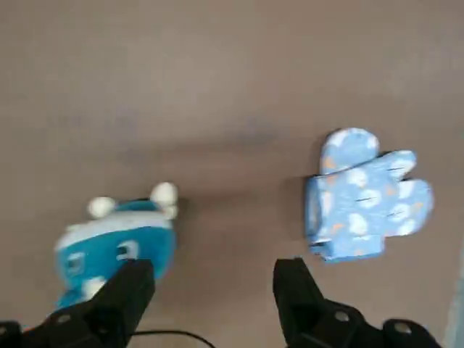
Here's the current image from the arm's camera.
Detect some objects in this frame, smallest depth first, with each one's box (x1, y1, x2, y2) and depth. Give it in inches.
- blue plush toy: [55, 183, 177, 308]; 12.2 in
- blue plush toy: [306, 128, 433, 262]; 19.9 in

